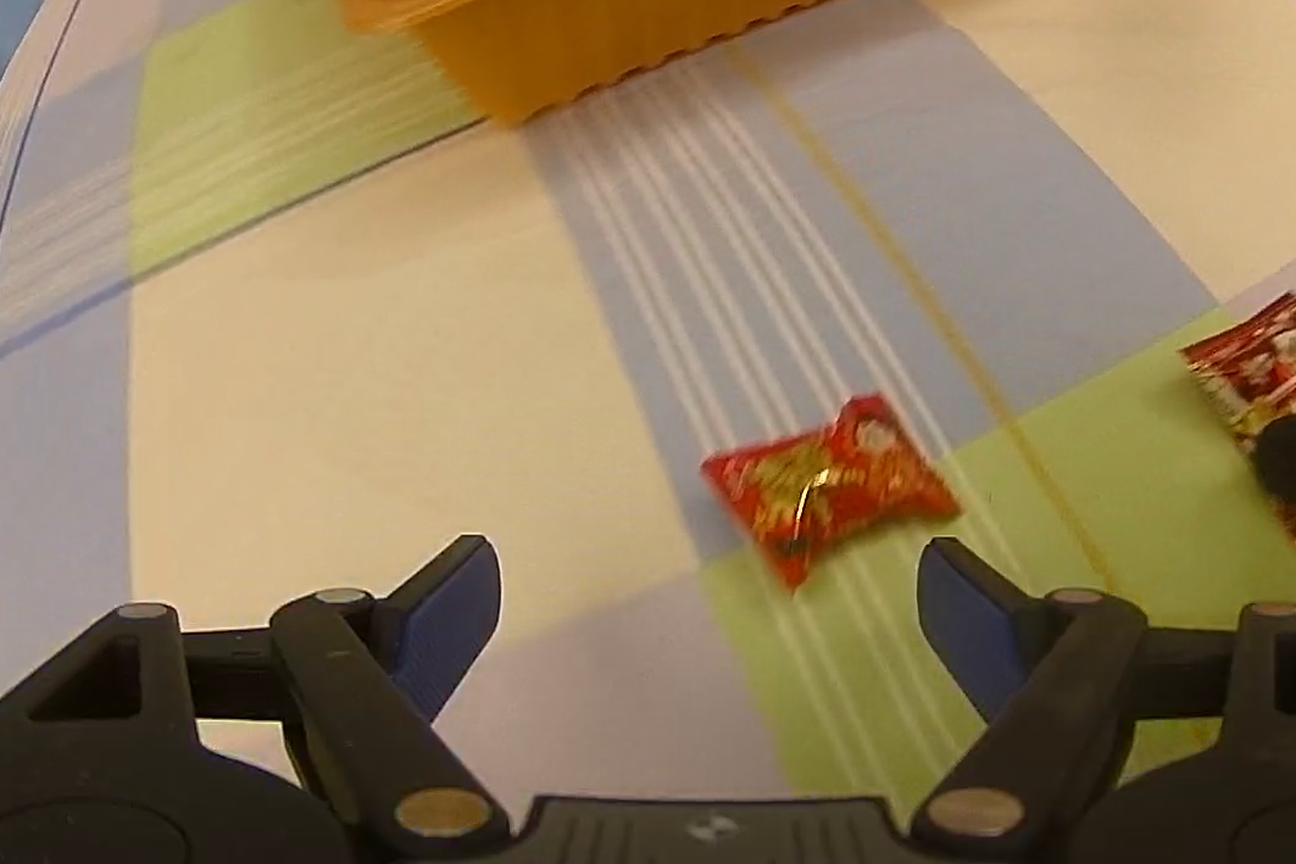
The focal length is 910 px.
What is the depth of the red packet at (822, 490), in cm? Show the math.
Real size ≈ 4.1 cm
Endpoints: (744, 526), (916, 448)
Size in pixels = √((916 - 744)² + (526 - 448)²) = 189 px
Depth = focal length · real size / size in pixels = 910 · 4.1 / 189 = 19.7 cm
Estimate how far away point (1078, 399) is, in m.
0.203
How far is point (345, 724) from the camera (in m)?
0.071
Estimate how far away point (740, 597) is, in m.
0.186
